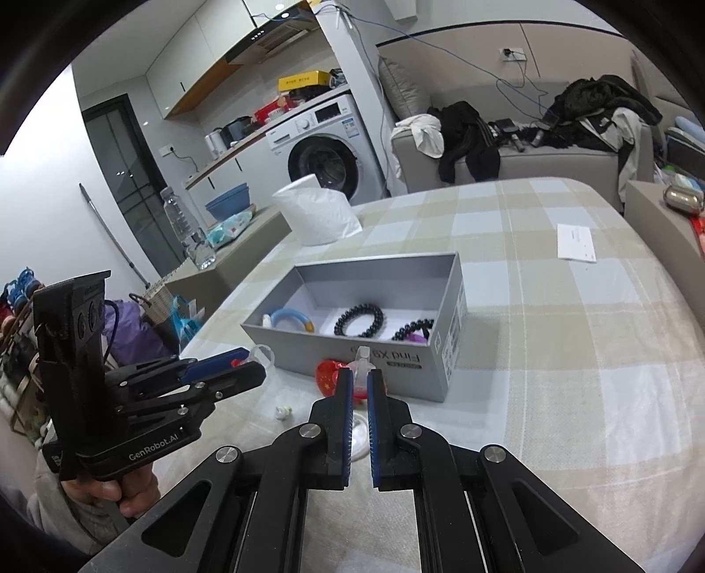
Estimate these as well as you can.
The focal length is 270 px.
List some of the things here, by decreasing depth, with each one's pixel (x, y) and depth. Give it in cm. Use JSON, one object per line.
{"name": "red plastic object", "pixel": [261, 115], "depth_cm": 154.9}
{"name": "white washing machine", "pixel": [329, 140], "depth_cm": 125.7}
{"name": "yellow box", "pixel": [313, 77], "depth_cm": 112.4}
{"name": "gray sofa", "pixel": [488, 97], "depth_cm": 112.2}
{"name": "blue plastic basin", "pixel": [236, 200], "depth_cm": 74.7}
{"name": "clear plastic bottle", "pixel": [194, 240], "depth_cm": 51.3}
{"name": "white toilet paper roll", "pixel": [315, 215], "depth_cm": 47.3}
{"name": "black bead bracelet", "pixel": [373, 310], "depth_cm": 27.4}
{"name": "blue bracelet", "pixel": [276, 316], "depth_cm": 26.7}
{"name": "gray cardboard box", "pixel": [407, 288], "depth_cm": 24.8}
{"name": "white card", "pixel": [575, 243], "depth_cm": 24.4}
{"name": "black bead bracelet", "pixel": [425, 325], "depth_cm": 21.9}
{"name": "red plastic object", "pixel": [326, 375], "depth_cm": 20.1}

